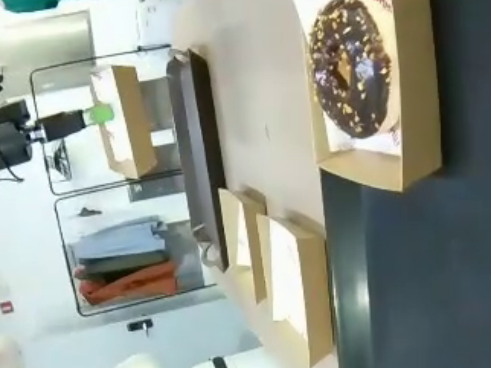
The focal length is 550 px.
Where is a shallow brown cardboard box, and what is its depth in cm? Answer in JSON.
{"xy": [313, 347], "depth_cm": 55.3}
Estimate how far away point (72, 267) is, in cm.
455.8
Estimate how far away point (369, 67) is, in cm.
30.7
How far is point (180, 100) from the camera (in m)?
1.099
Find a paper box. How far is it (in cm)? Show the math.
Position in the image: (125, 136)
Opposite edges: (114, 65), (136, 178)
Apparent size = √((136 − 114)² + (178 − 65)²) = 115 px
True size ≈ 14.3 cm
Depth = focal length × true size / apparent size = 550 × 14.3 / 115 = 68.4 cm
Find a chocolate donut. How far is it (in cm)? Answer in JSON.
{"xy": [346, 41], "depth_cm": 31.9}
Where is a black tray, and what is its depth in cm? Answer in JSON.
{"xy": [482, 281], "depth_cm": 29.2}
